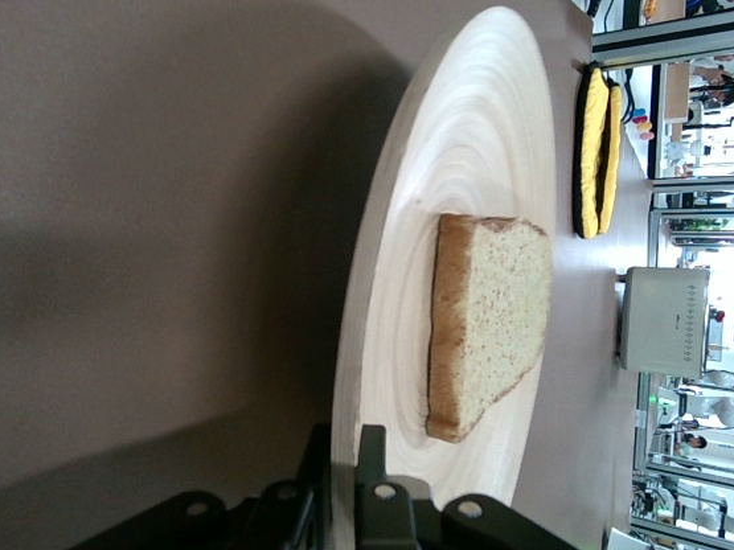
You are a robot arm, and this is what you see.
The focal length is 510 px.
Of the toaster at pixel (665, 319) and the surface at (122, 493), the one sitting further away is the toaster at pixel (665, 319).
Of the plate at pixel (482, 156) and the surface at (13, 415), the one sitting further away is the plate at pixel (482, 156).
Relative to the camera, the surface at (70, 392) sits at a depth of 14 centimeters.
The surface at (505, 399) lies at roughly 34 centimeters from the camera.
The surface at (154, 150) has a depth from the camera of 15 centimeters.
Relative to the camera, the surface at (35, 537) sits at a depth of 13 centimeters.
